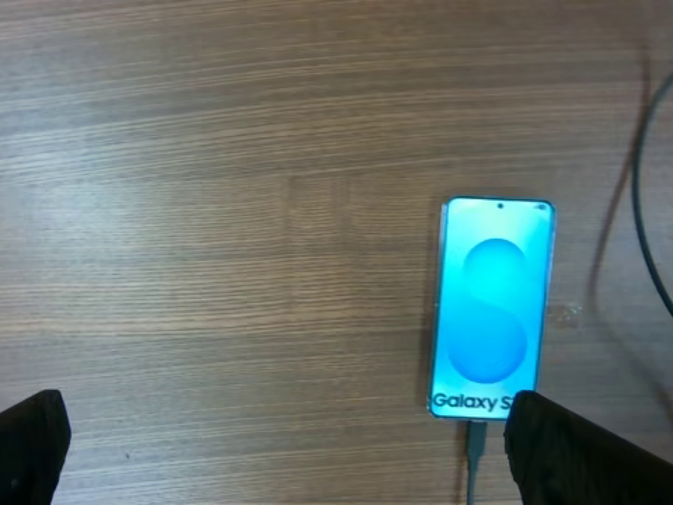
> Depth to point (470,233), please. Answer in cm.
approx. 29.5cm
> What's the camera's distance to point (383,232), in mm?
approx. 298mm
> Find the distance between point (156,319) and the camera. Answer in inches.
approx. 11.3in
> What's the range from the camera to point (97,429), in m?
approx. 0.290m
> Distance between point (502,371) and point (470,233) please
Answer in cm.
approx. 9.3cm
